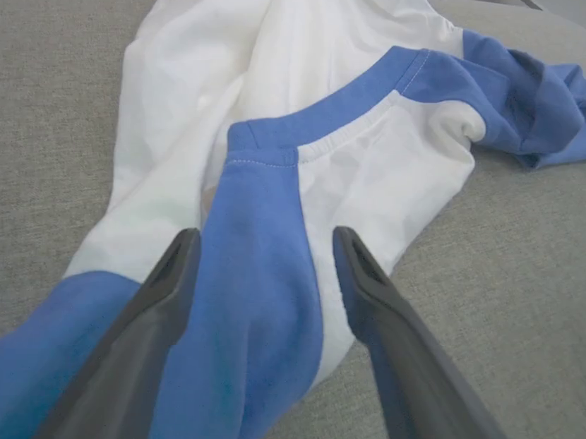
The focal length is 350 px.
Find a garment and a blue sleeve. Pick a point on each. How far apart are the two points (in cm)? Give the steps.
Garment: at (312, 100), depth ≈ 20.3 cm
Blue sleeve: at (560, 116), depth ≈ 20.4 cm
Gap in the image plane ≈ 15.3 cm
Depth gap = 20.4 − 20.3 = 0.1 cm
Straight-line distance = √(gap in the image plane² + depth gap²) = √(15.3² + 0.1²) = 15.3 cm
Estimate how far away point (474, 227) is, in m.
0.196
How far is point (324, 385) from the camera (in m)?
0.137
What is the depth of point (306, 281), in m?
0.141
